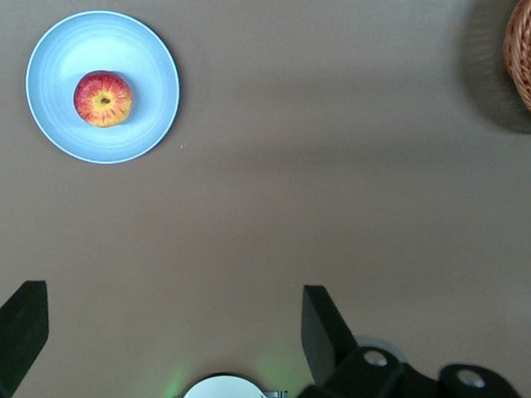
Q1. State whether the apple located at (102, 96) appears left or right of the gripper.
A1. left

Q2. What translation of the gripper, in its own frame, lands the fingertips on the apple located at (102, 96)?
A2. left 11.3 cm, up 9.1 cm and forward 37.1 cm

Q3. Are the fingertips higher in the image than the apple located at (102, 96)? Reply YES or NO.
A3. NO

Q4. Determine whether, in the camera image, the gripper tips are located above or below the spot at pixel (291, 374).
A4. above

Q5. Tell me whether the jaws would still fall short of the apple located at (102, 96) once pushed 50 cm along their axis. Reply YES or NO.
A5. NO

